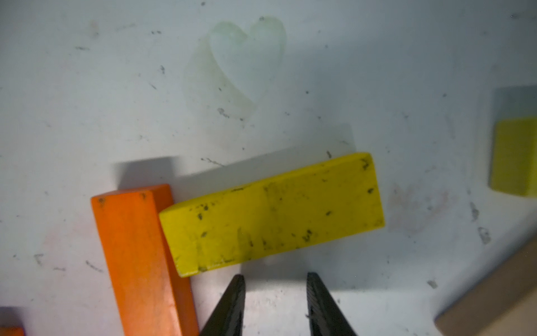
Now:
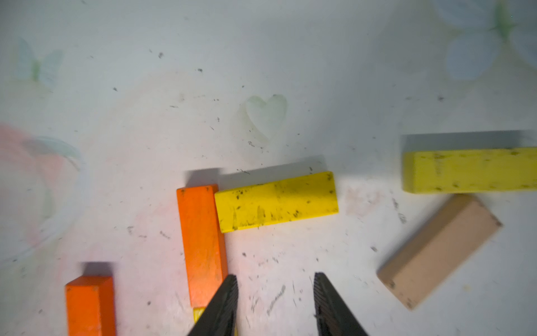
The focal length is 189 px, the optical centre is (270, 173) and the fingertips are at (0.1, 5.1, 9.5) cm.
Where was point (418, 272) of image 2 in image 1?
out of view
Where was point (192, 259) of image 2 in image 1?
[130, 313]
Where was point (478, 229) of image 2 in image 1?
out of view
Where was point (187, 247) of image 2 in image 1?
[120, 295]
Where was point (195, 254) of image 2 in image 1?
[134, 305]
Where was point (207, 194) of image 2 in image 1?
[145, 205]
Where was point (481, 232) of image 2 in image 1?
out of view
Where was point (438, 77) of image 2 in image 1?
out of view
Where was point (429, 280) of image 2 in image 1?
out of view
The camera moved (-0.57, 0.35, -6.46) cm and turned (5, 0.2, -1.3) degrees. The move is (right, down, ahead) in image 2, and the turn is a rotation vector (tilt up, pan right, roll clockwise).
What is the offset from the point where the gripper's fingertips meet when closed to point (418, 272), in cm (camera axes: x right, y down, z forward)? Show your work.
Same point in image 1: out of view, so can't triangulate
Depth ≈ 14.0 cm
Right of the camera ≈ 10.9 cm
Down from the camera ≈ 6.8 cm
From the fingertips = (right, down, depth) - fingertips = (10.9, 6.8, 14.0) - (0.1, 5.1, 9.5) = (10.8, 1.7, 4.5) cm
Between the fingers? no
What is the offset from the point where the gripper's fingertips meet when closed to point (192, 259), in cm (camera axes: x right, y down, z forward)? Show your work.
Same point in image 1: (130, 313)
Lens distortion: small
Without the rotation = (130, 313) rotated by (-5, -0.2, 1.3) degrees = (115, 337)
Shift in y = 337 - 259 = 78 px
Pixels from centre = 337 - 173 = 164 px
Depth = (focal length · move down - pixels from centre · move ahead) / shift = (189 · 0.35 - 164 · (-6.46)) / 78 = (66.15 - (-1059.44)) / 78 = 1125.59 / 78 = 14.4 cm
Right of the camera ≈ -6.0 cm
Down from the camera ≈ 6.2 cm
From the fingertips = (right, down, depth) - fingertips = (-6.0, 6.2, 14.4) - (0.1, 5.1, 9.5) = (-6.1, 1.1, 4.9) cm
Between the fingers? no
